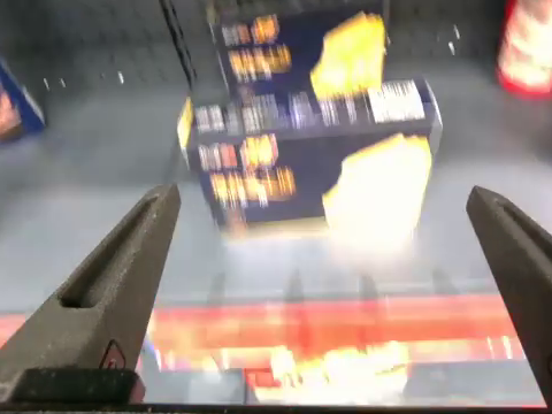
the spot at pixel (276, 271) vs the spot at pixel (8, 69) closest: spot at pixel (276, 271)
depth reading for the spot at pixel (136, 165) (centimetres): 40
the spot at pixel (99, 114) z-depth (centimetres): 46
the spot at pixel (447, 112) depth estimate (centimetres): 39
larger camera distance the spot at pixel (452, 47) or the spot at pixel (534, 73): spot at pixel (452, 47)
